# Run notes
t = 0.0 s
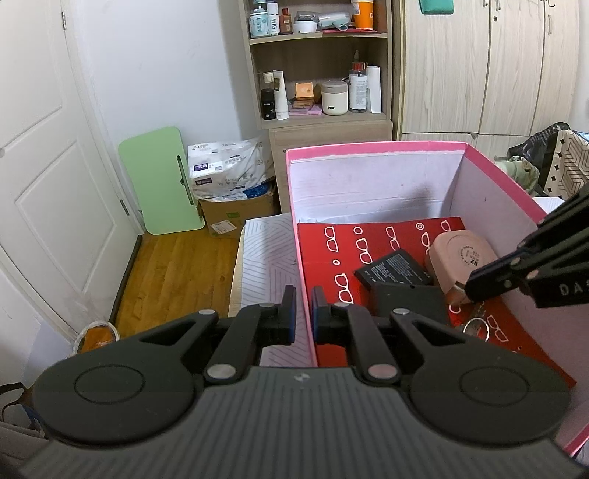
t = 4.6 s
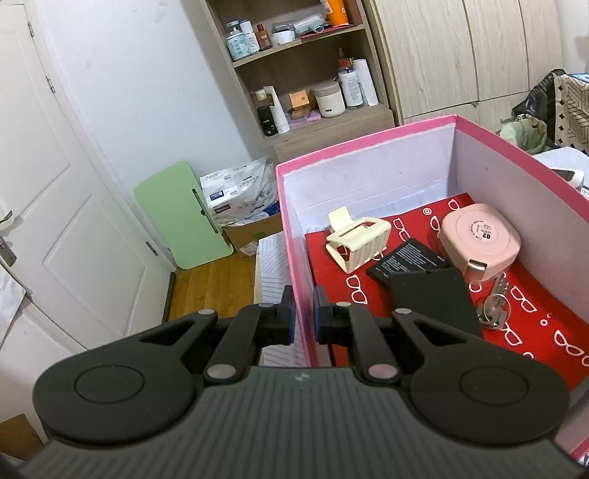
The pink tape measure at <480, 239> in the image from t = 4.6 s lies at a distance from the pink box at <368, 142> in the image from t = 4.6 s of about 14.2 cm.
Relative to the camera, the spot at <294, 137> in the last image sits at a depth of 93.8 cm.
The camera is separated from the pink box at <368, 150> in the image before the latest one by 25.5 cm.
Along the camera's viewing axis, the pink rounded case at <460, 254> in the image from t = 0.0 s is 22.8 cm out.
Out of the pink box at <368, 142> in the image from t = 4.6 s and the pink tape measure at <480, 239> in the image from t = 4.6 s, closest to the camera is the pink tape measure.
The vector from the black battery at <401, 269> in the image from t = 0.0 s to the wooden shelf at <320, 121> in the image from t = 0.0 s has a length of 80.0 cm.
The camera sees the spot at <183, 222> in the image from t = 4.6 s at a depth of 139.8 cm.
